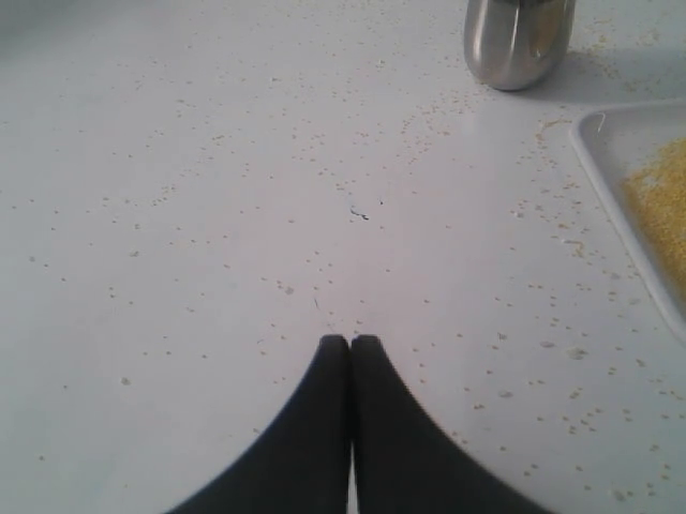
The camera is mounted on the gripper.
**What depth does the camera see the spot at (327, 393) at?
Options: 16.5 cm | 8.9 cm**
8.9 cm

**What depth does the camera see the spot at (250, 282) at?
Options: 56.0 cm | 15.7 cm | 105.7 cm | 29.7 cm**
29.7 cm

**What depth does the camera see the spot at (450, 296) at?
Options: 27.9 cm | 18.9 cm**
27.9 cm

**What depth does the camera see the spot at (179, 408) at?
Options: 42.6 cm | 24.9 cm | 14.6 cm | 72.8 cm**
24.9 cm

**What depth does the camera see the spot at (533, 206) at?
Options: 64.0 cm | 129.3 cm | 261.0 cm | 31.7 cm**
31.7 cm

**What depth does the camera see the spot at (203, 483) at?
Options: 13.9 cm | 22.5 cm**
22.5 cm

